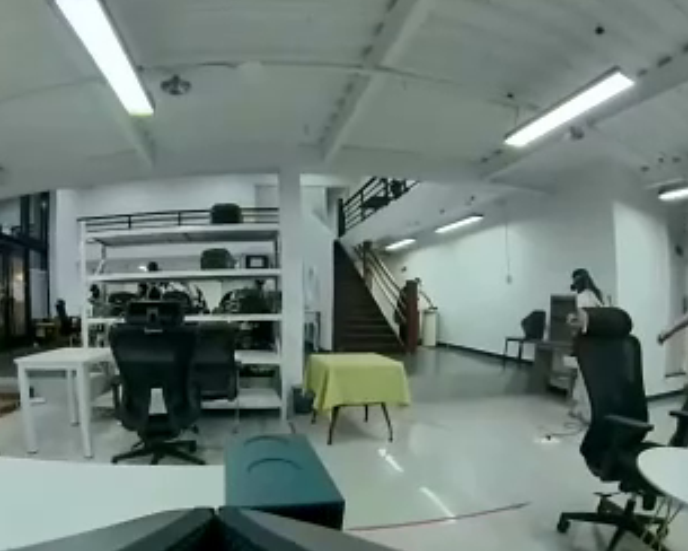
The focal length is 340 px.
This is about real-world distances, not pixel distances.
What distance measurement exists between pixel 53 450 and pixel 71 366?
30.05 inches

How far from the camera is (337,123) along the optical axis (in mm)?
3289

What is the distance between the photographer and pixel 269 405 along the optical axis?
3024 mm

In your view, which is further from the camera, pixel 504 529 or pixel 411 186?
pixel 411 186

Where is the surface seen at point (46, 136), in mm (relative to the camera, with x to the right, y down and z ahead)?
(-2714, -1552, 2461)

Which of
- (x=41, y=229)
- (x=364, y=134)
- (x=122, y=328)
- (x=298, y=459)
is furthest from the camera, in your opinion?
(x=41, y=229)

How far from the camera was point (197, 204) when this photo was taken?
218.72 inches

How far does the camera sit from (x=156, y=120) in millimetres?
2809

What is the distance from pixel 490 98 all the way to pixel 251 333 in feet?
11.442

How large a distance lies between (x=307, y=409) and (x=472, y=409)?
5.971 feet

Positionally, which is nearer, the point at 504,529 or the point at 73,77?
the point at 504,529

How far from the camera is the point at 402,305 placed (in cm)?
592.6

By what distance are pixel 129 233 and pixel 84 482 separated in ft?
9.567

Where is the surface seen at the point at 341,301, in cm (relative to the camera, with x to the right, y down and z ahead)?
(-2.7, 40.6, 558.3)

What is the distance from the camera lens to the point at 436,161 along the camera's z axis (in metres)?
4.279

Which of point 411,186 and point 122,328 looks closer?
point 122,328

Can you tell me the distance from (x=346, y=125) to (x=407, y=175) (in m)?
1.257

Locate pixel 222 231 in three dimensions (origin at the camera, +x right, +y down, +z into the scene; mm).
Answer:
(-1085, -434, 3026)

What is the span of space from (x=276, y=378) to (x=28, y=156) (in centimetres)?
376.7

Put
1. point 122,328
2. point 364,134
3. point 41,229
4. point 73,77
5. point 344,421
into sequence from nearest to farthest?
point 122,328 < point 73,77 < point 344,421 < point 364,134 < point 41,229

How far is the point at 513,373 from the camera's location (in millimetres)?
4943

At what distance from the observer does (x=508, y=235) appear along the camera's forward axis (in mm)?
5394

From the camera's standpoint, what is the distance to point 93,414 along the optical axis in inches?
99.58
